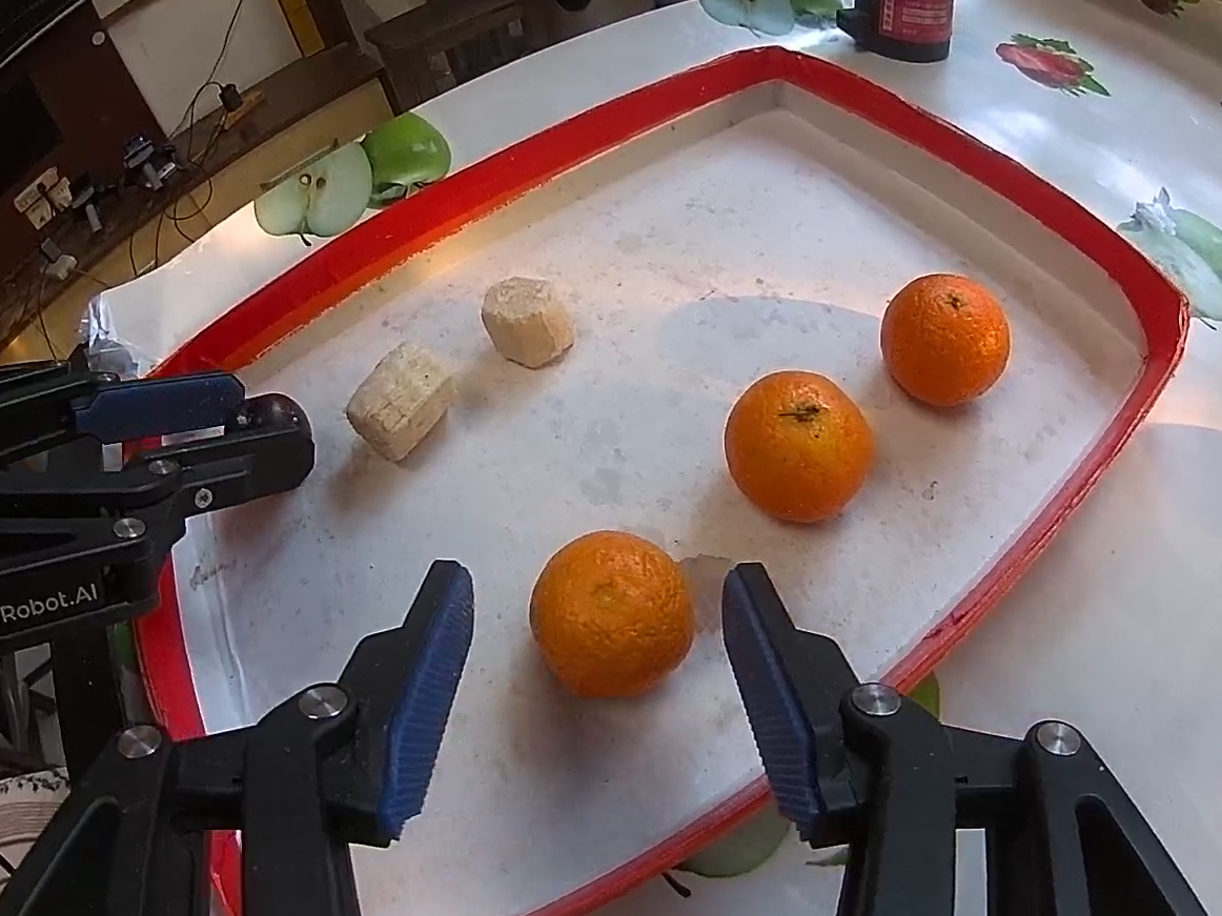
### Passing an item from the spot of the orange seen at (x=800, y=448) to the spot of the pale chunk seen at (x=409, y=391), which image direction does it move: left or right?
left

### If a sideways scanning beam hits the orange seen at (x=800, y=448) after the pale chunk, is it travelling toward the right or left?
right

